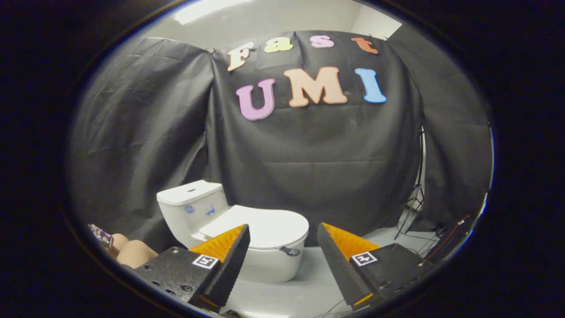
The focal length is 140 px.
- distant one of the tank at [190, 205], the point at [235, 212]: the point at [235, 212]
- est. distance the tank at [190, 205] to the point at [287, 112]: 754 millimetres
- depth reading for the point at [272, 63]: 768 millimetres
